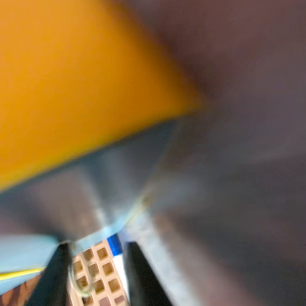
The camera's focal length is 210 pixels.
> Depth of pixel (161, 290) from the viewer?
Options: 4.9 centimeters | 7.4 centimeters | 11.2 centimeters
7.4 centimeters
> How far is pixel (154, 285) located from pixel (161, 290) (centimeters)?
0.2 centimeters.
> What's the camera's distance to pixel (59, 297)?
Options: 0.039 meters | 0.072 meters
0.072 meters
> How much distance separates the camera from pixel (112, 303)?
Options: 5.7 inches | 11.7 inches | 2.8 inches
11.7 inches
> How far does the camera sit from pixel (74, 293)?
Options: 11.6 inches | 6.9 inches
11.6 inches
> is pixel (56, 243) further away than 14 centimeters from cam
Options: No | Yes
No
